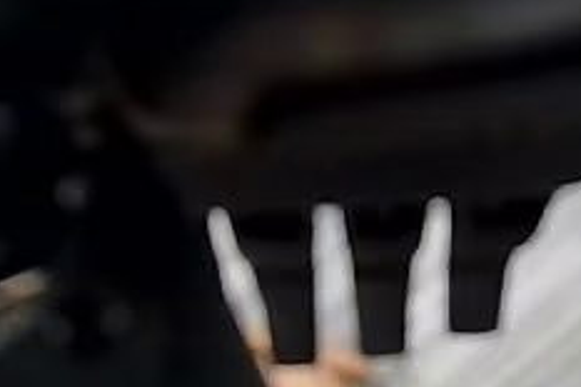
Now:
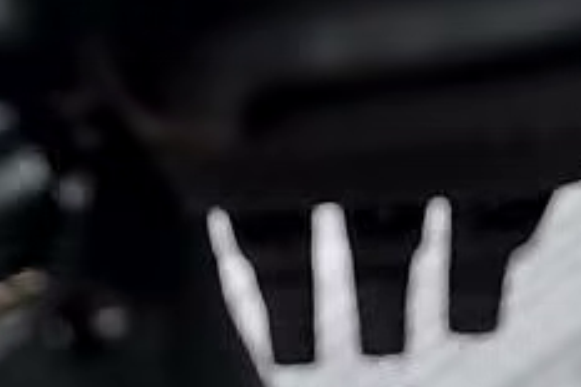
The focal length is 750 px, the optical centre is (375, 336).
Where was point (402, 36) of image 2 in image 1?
on the gripper
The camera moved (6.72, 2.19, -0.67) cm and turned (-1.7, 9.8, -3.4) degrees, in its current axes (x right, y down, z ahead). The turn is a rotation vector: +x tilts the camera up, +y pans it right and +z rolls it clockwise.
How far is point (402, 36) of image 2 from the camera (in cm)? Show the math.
Same point in image 1: it moves with the camera, so can't triangulate
Depth ≈ 5.4 cm
